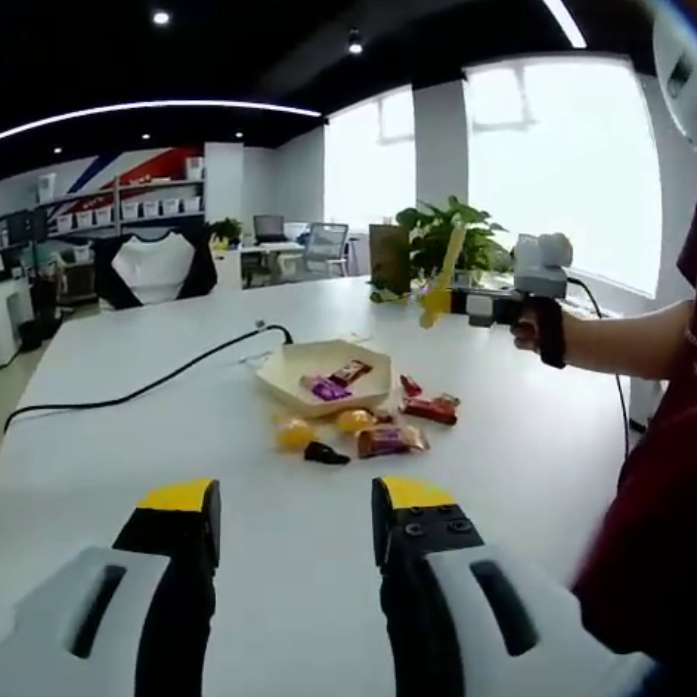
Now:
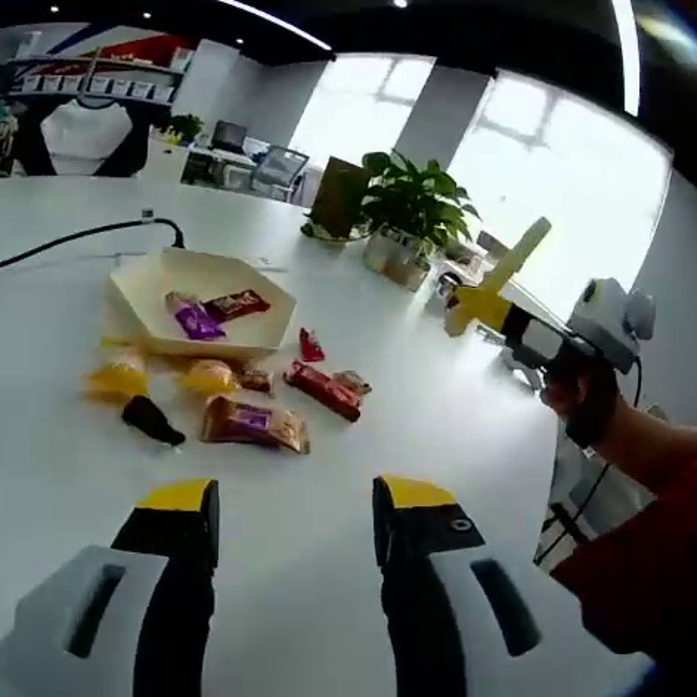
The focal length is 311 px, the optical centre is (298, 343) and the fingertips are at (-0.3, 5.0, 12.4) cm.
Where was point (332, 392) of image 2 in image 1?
[435, 409]
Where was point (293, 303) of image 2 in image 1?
[388, 359]
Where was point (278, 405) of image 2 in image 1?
[402, 425]
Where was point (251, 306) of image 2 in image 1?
[360, 370]
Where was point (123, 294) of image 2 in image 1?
[274, 385]
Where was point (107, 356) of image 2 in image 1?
[277, 426]
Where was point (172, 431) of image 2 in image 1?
[341, 457]
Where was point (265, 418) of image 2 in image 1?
[397, 433]
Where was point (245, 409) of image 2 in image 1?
[382, 432]
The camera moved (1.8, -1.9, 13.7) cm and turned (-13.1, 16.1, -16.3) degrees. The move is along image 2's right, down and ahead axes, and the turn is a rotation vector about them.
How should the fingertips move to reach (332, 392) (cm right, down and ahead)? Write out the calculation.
Match in image 1: (435, 409)
Lens distortion: too large to triangulate
Depth by eye ~ 29.8 cm
Right of the camera = (x - centre x) * depth / focal length = (332 - 298) * 29.8 / 311 = 3.3 cm
Down from the camera = (y - centre y) * depth / focal length = (392 - 343) * 29.8 / 311 = 4.7 cm
Offset = (right, down, depth) - fingertips = (3.3, 4.7, 29.8) - (-0.3, 5.0, 12.4) = (3.6, -0.3, 17.4) cm
Would closing now pinch that exact spot? no
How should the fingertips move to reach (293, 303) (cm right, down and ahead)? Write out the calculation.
Match in image 1: (388, 359)
Lens distortion: small
With the camera's turn undone = (388, 359) rotated by (13.1, -16.1, 16.3) degrees = (302, 300)
Disparity in x = 302 - 293 = 9 px, too small to triangulate
Depth by eye ~ 37.5 cm
Right of the camera = (x - centre x) * depth / focal length = (293 - 298) * 37.5 / 311 = -0.6 cm
Down from the camera = (y - centre y) * depth / focal length = (303 - 343) * 37.5 / 311 = -4.8 cm
Offset = (right, down, depth) - fingertips = (-0.6, -4.8, 37.5) - (-0.3, 5.0, 12.4) = (-0.3, -9.8, 25.1) cm
Would closing now pinch that exact spot? no
